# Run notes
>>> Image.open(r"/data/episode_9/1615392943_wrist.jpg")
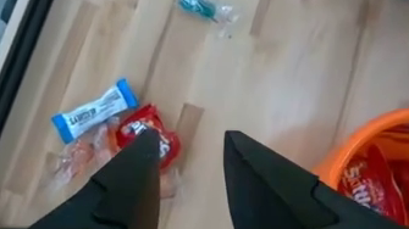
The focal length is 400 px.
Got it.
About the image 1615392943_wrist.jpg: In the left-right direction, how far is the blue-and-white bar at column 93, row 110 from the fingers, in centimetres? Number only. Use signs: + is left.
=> 8.1
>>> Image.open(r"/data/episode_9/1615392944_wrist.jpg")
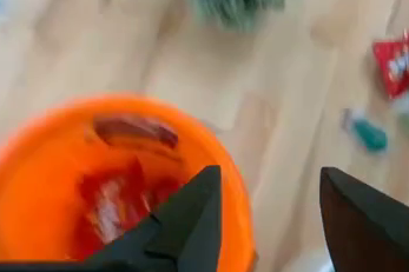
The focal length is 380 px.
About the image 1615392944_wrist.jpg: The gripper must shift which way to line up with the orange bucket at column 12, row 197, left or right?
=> left
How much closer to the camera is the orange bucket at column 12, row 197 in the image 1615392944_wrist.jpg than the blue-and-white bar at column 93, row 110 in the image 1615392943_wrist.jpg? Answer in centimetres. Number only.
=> 18.8
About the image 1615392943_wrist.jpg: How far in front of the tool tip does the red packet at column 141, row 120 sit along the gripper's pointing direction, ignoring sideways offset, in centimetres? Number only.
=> 28.1
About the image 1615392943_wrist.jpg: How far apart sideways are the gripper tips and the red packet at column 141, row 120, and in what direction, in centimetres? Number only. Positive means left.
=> 2.9
